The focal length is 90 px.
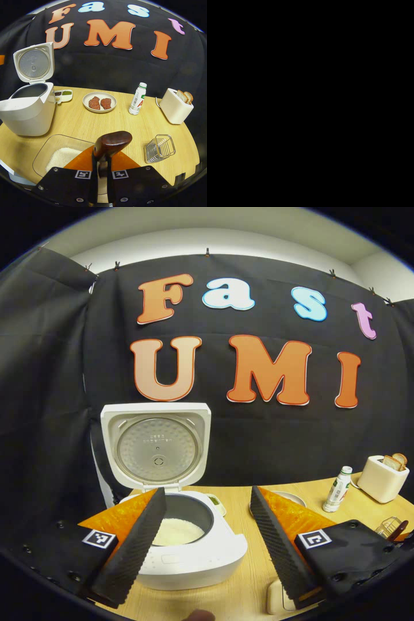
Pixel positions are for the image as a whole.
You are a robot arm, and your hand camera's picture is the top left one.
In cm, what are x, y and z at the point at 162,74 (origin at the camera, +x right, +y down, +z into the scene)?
(50.0, -27.4, 62.0)

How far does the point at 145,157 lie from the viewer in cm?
26.5

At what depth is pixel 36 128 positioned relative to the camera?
0.846 ft

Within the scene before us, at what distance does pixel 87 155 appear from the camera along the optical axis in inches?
4.04

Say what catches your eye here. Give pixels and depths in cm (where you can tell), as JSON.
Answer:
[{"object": "dark wooden spoon", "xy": [111, 142]}, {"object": "white rice cooker", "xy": [26, 110], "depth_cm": 20.3}, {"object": "wire chopstick holder", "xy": [160, 148]}, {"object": "little condiment tray", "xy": [63, 95], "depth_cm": 58.1}, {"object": "wooden table", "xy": [77, 120], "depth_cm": 41.7}, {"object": "small bottle", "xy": [137, 98], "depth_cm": 43.9}]

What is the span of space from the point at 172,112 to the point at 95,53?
0.69 metres

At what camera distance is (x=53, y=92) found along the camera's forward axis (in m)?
0.42

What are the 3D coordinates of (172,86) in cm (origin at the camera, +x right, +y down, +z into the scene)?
(64.9, -17.8, 66.4)

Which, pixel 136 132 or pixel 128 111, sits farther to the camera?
pixel 128 111

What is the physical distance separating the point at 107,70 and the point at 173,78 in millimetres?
596

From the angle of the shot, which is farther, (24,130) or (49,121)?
(49,121)

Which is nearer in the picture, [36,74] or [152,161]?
[152,161]

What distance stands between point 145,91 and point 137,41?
459 mm

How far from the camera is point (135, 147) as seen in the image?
0.31m

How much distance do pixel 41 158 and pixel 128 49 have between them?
850mm

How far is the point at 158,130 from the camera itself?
1.284 feet

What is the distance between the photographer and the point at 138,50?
539mm

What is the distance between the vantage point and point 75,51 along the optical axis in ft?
1.95
